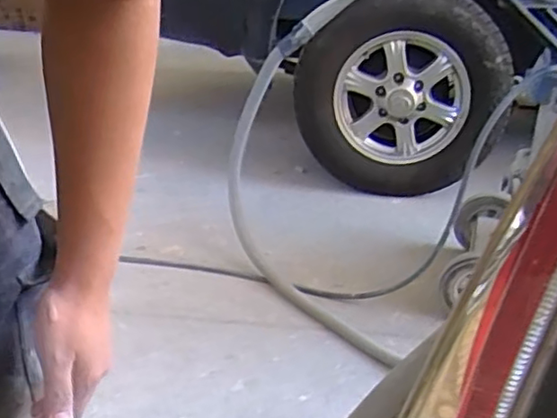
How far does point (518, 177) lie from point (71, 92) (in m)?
1.146

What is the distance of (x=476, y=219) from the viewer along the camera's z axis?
5.324ft

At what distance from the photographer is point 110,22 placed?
42.4cm

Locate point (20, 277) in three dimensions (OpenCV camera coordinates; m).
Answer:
(-0.230, 0.061, 0.564)

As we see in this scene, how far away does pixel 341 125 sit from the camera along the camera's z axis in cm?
192.8

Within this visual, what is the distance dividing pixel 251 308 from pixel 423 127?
821 mm

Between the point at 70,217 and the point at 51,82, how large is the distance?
4.04 inches

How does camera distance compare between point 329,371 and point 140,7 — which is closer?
point 140,7

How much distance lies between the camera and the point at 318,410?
122.3 cm

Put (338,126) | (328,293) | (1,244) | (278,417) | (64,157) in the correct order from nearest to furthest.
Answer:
(64,157)
(1,244)
(278,417)
(328,293)
(338,126)

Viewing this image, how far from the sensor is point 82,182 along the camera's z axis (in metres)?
0.480

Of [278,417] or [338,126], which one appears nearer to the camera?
[278,417]

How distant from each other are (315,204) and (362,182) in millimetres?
162

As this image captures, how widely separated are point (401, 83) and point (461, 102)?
18.7cm

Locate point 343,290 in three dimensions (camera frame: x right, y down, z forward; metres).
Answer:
(0.166, 0.209, 1.593)

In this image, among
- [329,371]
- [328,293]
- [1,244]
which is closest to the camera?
[1,244]

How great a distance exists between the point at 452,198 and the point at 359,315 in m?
0.550

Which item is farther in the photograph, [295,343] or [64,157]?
[295,343]

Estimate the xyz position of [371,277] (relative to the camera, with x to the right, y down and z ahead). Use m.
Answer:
(0.243, 0.179, 1.633)

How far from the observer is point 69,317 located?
49.9 centimetres

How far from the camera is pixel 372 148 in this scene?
196.3 centimetres

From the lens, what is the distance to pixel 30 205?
22.78 inches

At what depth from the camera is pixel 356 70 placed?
6.164 ft
